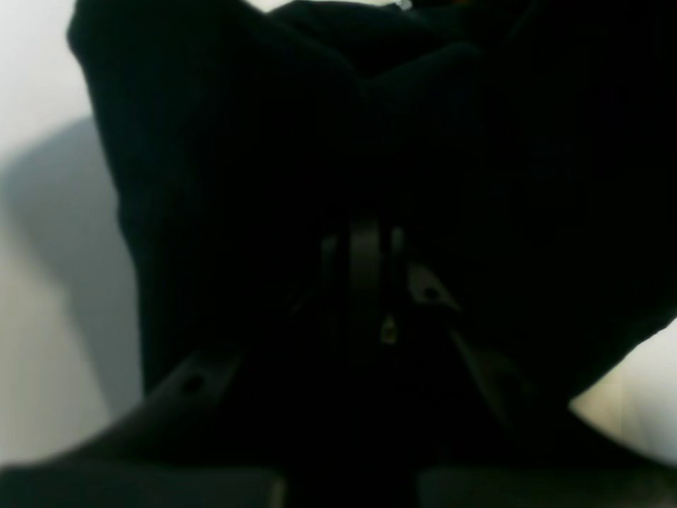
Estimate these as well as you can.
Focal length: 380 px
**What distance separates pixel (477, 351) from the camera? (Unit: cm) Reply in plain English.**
That's 6.8cm.

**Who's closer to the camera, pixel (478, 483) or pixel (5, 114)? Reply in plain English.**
Looks like pixel (478, 483).

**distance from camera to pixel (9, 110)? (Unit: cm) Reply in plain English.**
Estimated at 9.8cm.

